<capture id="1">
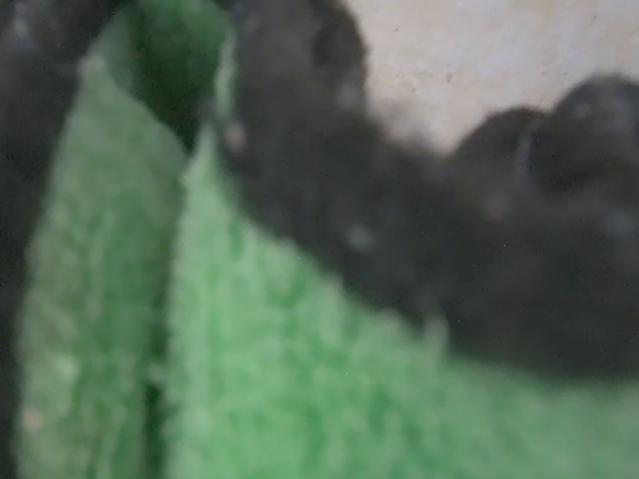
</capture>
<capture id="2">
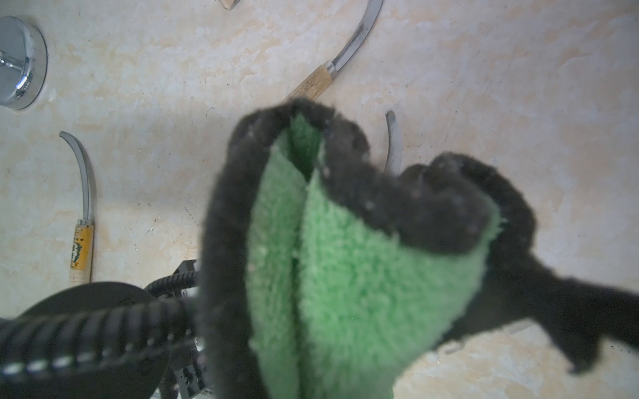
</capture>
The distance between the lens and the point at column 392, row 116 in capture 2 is 25.0 centimeters.
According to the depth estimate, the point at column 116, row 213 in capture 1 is 5.5 centimeters from the camera.
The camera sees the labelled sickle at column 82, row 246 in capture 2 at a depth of 35.4 centimeters.
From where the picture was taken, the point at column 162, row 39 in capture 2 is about 33.3 centimeters away.
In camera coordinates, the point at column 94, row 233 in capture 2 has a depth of 37.1 centimeters.
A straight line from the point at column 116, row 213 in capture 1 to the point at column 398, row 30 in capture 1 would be 31.3 centimeters long.
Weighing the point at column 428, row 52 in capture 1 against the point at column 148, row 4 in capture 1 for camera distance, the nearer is the point at column 148, row 4 in capture 1.
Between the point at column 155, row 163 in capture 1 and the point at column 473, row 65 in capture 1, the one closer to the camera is the point at column 155, row 163 in capture 1.
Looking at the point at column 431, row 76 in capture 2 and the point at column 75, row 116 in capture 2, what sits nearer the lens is the point at column 431, row 76 in capture 2.
